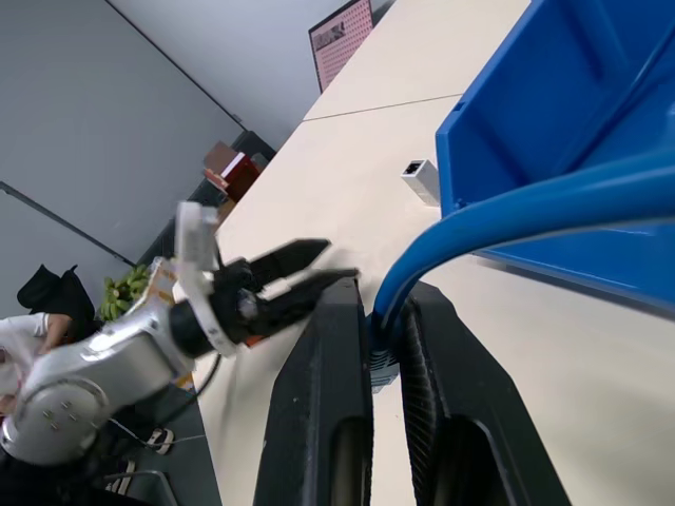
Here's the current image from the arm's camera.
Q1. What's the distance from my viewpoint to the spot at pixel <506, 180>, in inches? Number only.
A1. 9

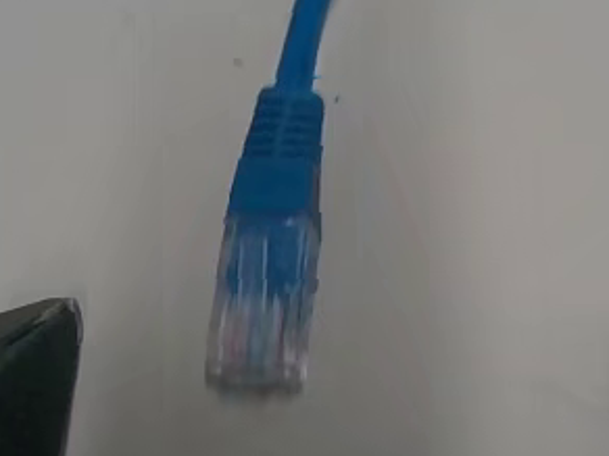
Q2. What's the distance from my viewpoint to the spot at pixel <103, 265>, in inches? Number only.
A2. 4

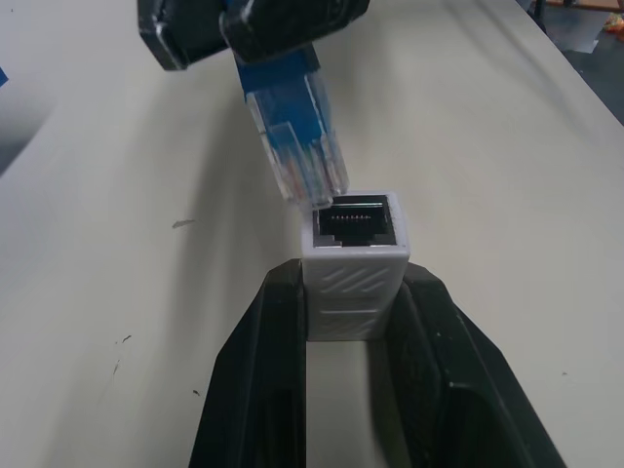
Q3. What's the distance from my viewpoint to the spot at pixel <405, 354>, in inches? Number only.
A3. 3

